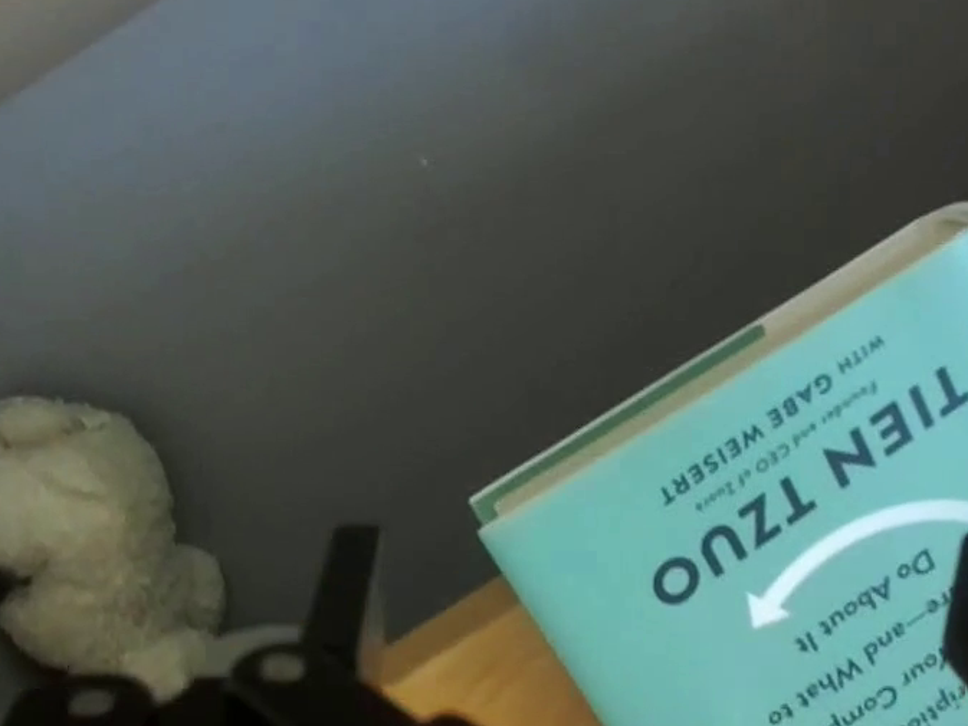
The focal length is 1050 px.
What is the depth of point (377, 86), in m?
0.485
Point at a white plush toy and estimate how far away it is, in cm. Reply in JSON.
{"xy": [71, 519], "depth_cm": 45.0}
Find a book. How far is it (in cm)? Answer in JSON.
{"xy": [601, 548], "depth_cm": 28.6}
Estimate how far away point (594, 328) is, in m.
0.538
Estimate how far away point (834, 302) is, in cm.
28.3
